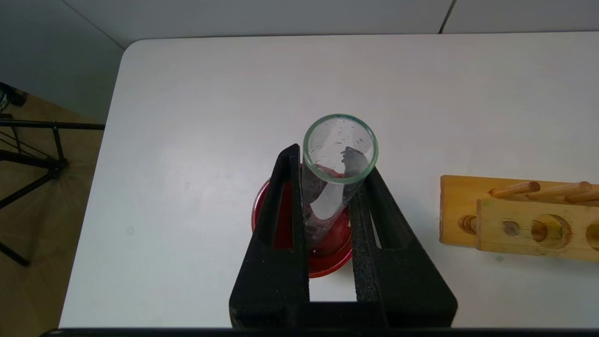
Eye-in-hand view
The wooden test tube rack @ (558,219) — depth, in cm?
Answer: 19.9 cm.
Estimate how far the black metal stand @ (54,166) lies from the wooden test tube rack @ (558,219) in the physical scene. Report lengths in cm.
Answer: 158.5 cm.
